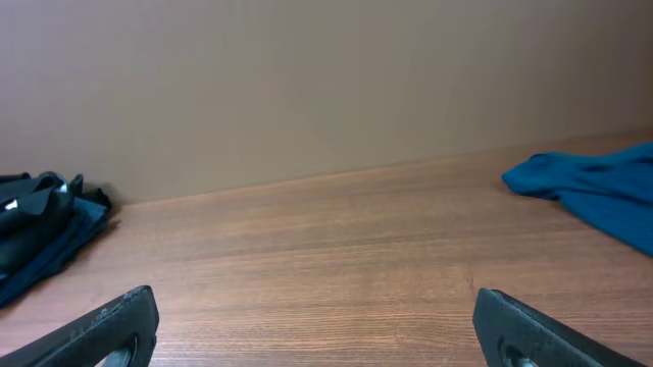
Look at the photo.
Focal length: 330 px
Can you tell how far the plain wall located at [305, 83] is from the camera? (in inches) Round it. Leave out the unit.
22
depth from camera for the table located at [327, 254]
(in inches) Round it. Leave out the unit.
17
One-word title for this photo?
Tabletop
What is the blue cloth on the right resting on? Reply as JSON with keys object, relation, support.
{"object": "blue cloth", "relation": "on", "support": "wooden table"}
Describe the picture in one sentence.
A mostly bare wooden surface stands against a plain wall, with a dark bundle of fabric on the left, a blue cloth on the right and two dark gripper fingers at the bottom.
Relative to the blue garment located at [598, 189], how far back does the point at [562, 121] sit? (in inches) Round it. Leave out the unit.
6
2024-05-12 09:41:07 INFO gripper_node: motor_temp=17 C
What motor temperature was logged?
The logged motor temperature was 17 C.
How far does the camera sit from the point at [538, 83]? (in inches) Round it. Leave out the unit.
21
